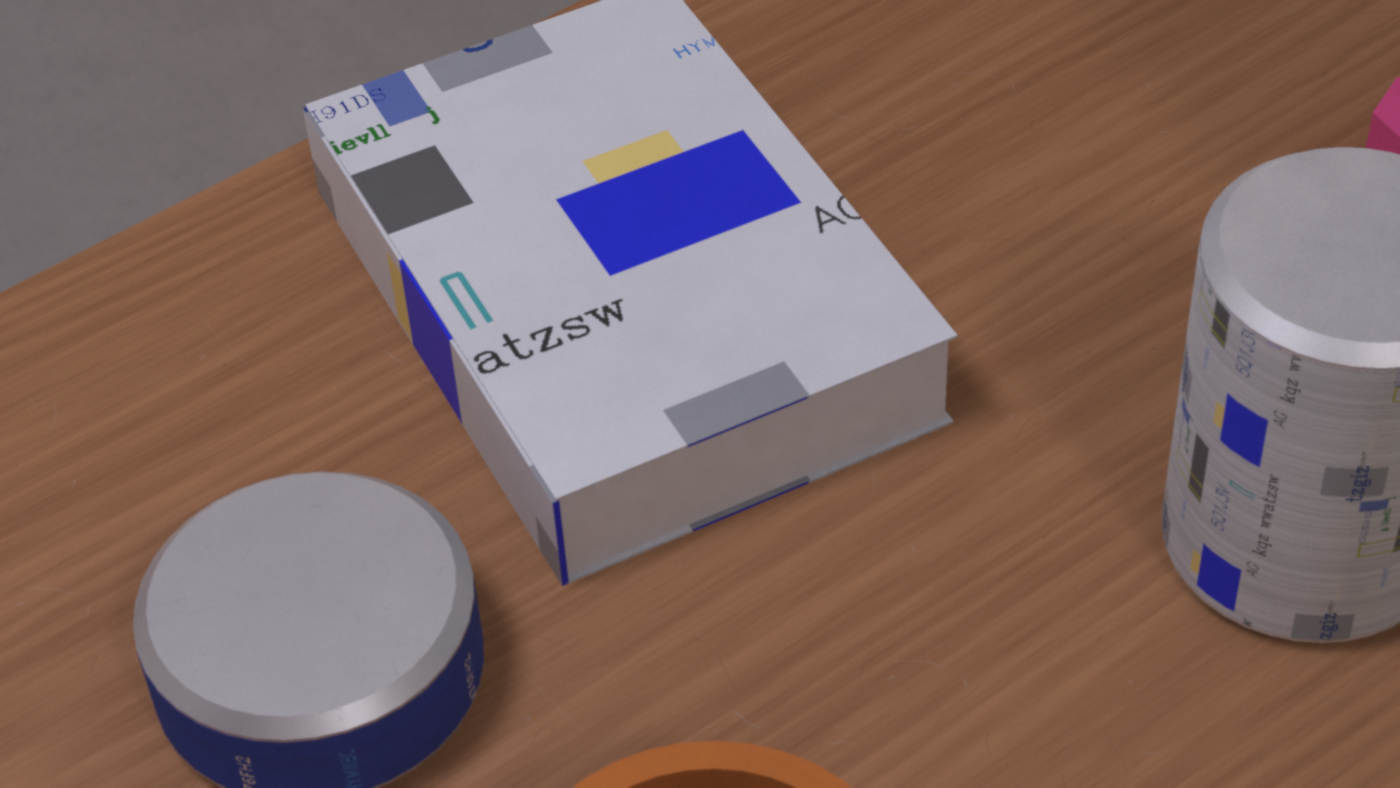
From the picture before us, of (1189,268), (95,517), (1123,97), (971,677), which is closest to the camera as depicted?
(971,677)

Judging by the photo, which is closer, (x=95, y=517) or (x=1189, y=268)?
(x=95, y=517)

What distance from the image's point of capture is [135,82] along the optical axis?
84.63 inches

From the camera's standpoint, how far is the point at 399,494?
2.239ft

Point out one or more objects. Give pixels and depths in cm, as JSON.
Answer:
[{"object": "can", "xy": [310, 634], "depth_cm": 65.3}]

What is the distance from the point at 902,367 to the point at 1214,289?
0.377 ft

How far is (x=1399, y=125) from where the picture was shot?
2.592 ft

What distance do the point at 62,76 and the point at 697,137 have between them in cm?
149.1

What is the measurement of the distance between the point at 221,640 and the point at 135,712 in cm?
4.5

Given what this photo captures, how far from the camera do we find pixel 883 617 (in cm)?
69.4

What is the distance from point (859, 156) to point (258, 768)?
0.282 meters

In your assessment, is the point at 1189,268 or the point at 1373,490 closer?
the point at 1373,490

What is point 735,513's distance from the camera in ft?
2.360

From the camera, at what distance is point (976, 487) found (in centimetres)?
72.3

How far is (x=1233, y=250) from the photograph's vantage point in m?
0.625

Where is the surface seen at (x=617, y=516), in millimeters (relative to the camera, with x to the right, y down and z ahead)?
(-22, 32, 699)

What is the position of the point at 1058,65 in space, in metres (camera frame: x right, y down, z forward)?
(0.113, -0.104, 0.840)

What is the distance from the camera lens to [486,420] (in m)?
0.715
